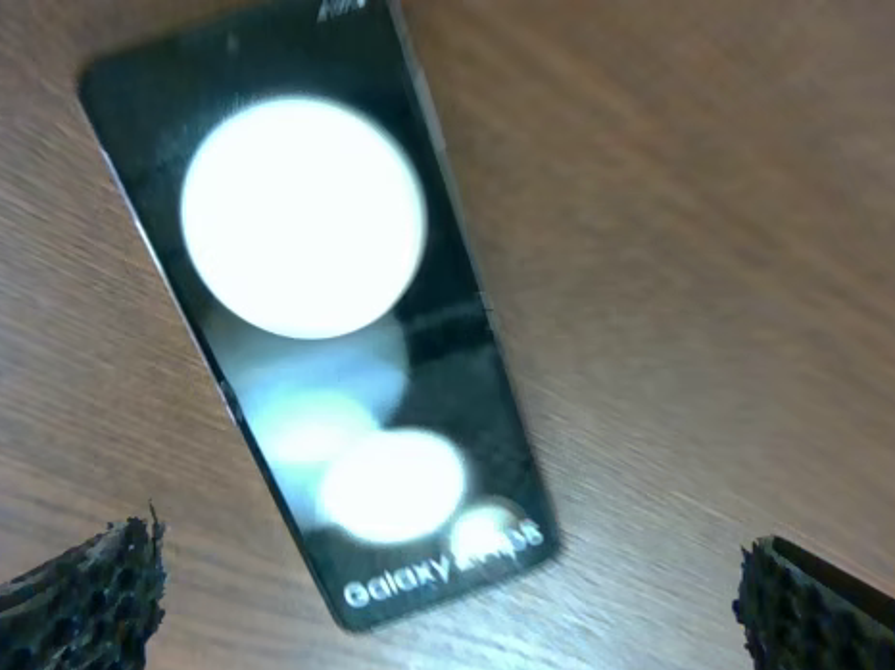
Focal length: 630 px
To face the phone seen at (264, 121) head-on, the arm should shift in its camera frame up.
Compared with the jaws, the phone is off to the left.
In this image, the depth of the phone is roughly 14.3 cm.
